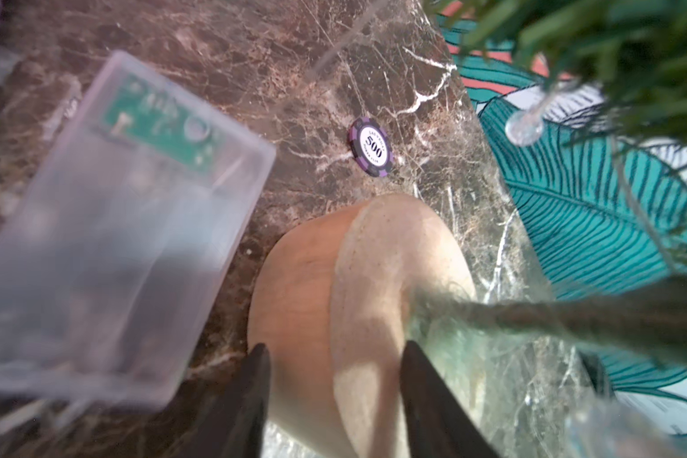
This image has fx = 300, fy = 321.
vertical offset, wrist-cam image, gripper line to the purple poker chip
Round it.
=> Up by 0.02 metres.
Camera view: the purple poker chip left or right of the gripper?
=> Right.
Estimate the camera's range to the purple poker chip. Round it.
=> 0.20 metres.
